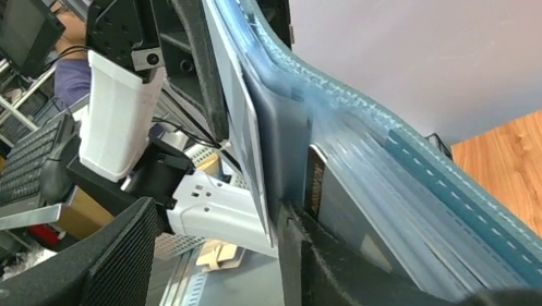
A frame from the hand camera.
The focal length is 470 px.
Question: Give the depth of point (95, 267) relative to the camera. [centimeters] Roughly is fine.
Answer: 9 cm

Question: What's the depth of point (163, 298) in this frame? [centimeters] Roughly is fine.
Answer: 94 cm

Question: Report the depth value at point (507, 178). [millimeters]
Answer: 601 mm

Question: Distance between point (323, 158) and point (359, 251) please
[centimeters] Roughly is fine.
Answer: 2 cm

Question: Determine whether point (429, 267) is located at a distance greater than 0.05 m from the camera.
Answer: yes

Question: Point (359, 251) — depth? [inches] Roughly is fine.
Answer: 4 in

